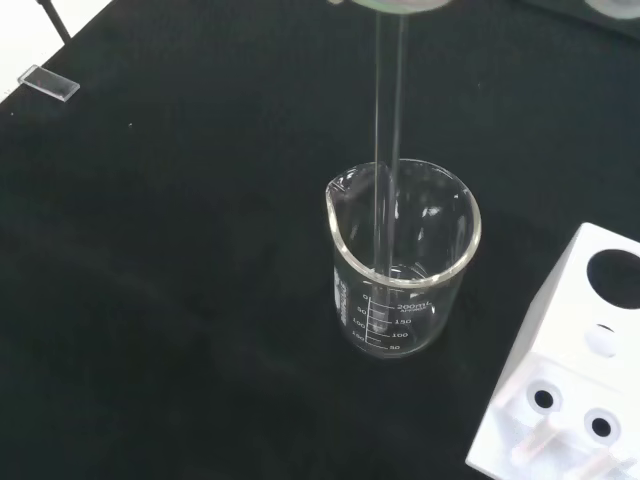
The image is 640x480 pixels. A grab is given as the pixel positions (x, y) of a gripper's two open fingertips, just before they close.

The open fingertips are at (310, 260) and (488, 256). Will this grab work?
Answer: Yes

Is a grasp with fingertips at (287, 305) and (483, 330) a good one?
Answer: No

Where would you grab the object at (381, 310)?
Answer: [[305, 233], [488, 261]]

